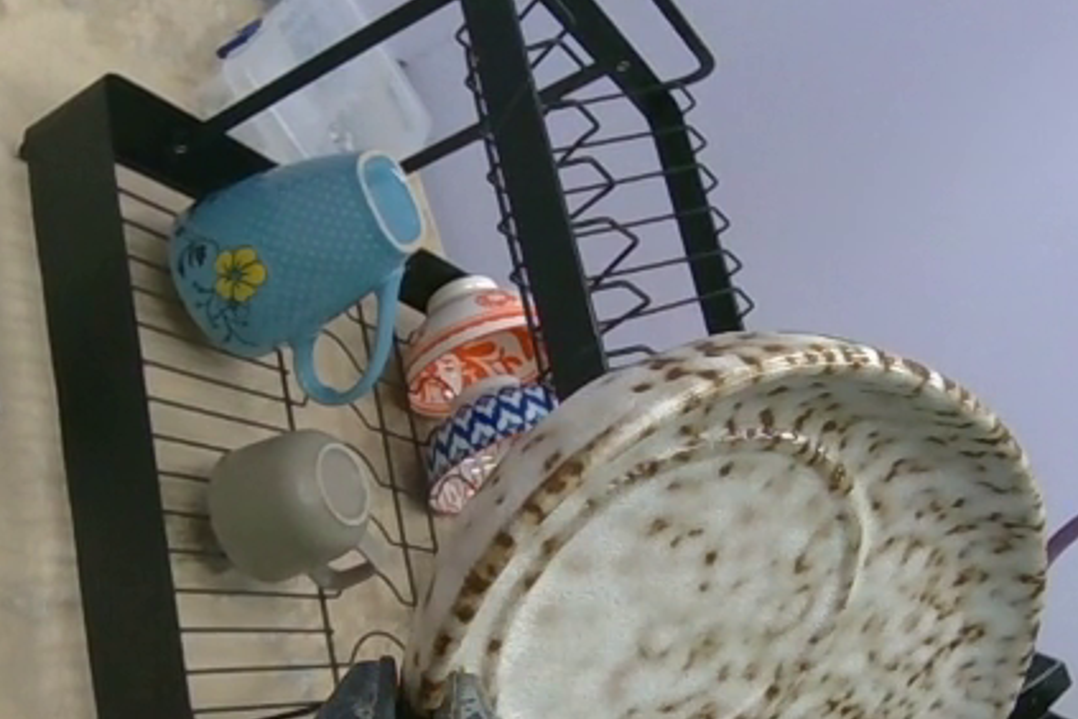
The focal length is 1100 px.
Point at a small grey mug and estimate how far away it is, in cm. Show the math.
Location: (291, 493)
Endpoints: (210, 511), (370, 511)
Size in the image = 370 - 210 = 160 px
Real size ≈ 7.2 cm
Depth = focal length * real size / size in the image = 1100 * 7.2 / 160 = 49.5 cm
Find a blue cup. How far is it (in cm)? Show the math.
Location: (299, 238)
Endpoints: (176, 230), (398, 291)
Size in the image = sqrt((398 - 176)^2 + (291 - 230)^2) = 230 px
Real size ≈ 10.8 cm
Depth = focal length * real size / size in the image = 1100 * 10.8 / 230 = 51.7 cm
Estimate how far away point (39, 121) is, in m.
0.472
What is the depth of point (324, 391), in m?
0.565
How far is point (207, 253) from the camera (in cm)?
51.3
